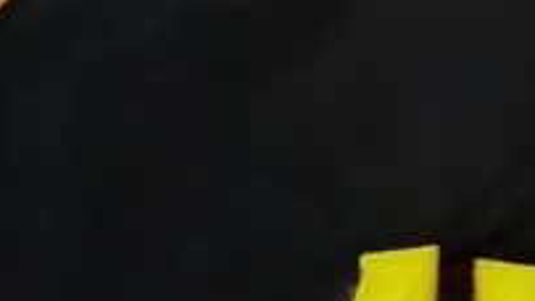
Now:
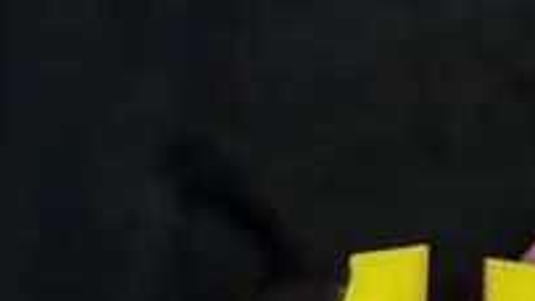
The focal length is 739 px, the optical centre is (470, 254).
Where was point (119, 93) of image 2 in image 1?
out of view
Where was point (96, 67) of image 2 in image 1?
out of view
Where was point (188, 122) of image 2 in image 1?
out of view
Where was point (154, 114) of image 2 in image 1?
out of view
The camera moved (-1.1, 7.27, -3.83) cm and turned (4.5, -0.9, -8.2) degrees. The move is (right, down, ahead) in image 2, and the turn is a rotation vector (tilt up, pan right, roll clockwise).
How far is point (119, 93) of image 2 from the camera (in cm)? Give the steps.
Match in image 1: out of view, so can't triangulate
Depth by eye ≈ 21.4 cm
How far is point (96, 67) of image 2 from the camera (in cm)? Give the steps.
Match in image 1: out of view, so can't triangulate
Depth by eye ≈ 21.4 cm
